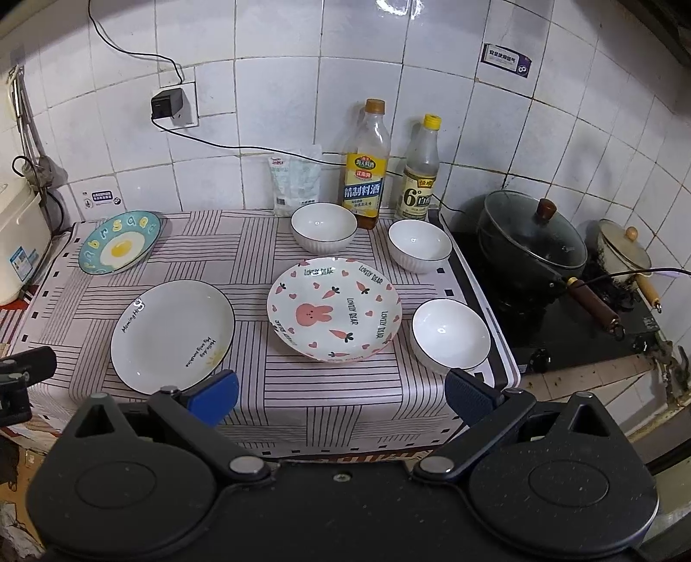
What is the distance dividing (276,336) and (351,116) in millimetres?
417

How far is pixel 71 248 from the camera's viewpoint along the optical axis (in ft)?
1.848

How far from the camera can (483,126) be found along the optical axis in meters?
0.527

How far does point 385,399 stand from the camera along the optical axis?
392mm

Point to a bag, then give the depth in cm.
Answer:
(296,180), 57.3 cm

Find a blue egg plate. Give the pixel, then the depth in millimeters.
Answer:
[120,247], 568 millimeters

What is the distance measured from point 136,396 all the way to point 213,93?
52.4 cm

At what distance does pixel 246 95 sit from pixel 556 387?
813 mm

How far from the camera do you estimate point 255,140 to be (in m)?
0.550

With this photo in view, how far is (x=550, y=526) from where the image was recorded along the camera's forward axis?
0.107 feet

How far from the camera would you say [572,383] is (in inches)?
19.73

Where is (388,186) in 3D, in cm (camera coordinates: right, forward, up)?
(12.3, 64.7, 24.1)

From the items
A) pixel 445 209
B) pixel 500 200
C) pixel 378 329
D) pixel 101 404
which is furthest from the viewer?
pixel 445 209

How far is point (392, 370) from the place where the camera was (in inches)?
16.66

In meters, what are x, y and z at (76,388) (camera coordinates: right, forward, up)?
(-0.378, 0.346, -0.133)

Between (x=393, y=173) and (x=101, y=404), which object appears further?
(x=393, y=173)

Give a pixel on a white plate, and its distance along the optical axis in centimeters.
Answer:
(172, 336), 43.0 centimeters

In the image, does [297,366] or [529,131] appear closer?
[297,366]

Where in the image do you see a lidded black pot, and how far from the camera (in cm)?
[531, 242], 49.0 cm

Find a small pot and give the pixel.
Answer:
[622, 253]

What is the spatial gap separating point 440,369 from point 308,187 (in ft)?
1.340

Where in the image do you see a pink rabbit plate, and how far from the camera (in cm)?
[334, 308], 49.3 cm

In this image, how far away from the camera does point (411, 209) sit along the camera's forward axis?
1.967 ft
